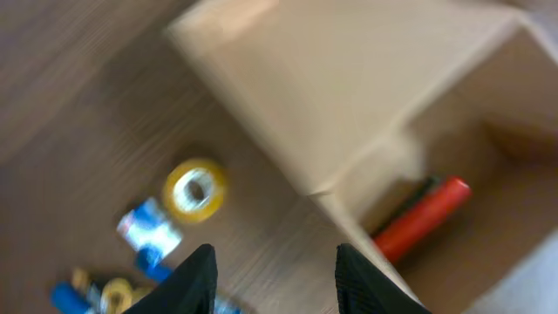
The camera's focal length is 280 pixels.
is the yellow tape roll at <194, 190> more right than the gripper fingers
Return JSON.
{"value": false}
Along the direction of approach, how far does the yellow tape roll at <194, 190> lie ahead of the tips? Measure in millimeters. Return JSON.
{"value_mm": 158}
